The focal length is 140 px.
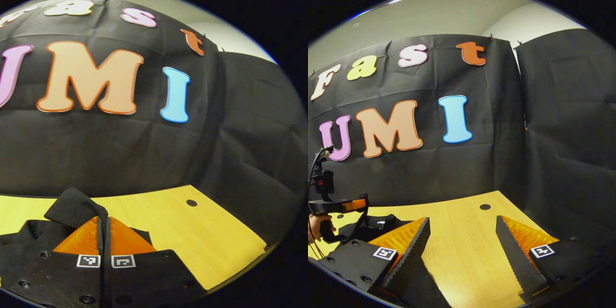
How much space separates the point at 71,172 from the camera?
15.25 inches

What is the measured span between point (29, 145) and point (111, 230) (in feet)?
1.280

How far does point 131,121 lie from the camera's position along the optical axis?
0.478 meters

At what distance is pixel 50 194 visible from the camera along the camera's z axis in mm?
358

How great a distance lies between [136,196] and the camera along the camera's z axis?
1.790 ft

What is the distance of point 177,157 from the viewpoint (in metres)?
0.664

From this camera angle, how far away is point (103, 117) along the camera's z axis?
410mm

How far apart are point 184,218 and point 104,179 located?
367 millimetres

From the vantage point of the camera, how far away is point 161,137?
57.4cm

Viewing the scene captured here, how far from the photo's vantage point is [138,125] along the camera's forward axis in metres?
0.500

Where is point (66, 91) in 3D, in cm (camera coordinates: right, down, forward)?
(-24.2, -22.0, 30.8)

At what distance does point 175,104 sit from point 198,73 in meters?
0.287

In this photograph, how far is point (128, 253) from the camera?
0.225 ft

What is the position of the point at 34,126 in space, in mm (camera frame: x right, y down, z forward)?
(-335, -98, 277)

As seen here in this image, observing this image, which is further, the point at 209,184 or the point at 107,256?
the point at 209,184

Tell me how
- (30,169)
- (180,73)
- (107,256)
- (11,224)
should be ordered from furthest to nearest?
(180,73), (30,169), (11,224), (107,256)

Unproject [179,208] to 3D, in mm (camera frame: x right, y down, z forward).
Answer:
(122, 256, 540)

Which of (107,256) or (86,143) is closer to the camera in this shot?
(107,256)

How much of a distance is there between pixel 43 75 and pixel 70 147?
0.289 meters

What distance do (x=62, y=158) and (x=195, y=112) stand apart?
2.041 ft

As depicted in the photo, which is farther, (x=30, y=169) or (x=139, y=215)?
(x=139, y=215)

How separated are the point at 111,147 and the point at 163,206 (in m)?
0.339

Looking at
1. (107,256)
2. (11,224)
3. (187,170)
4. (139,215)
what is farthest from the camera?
(187,170)
